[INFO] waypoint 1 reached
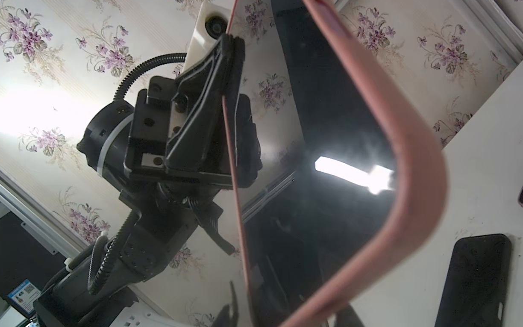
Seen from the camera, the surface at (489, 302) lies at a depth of 320 millimetres.
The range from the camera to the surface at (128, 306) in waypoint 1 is 453 millimetres.
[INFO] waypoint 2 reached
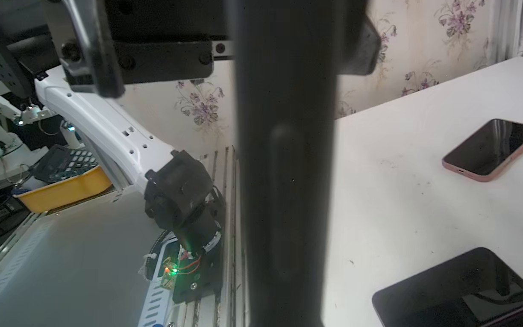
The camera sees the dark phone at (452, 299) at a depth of 292 millimetres.
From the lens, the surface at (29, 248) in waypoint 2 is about 681 millimetres away.
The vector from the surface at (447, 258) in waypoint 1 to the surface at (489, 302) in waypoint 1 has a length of 102 millimetres.
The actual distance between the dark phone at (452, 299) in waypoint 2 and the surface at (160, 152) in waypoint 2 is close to 397 millimetres.
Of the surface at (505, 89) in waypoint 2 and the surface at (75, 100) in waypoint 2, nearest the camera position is the surface at (75, 100) in waypoint 2.
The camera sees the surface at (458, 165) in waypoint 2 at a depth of 429 millimetres.
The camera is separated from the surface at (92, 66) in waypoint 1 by 677 millimetres.
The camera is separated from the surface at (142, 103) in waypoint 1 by 231 millimetres.
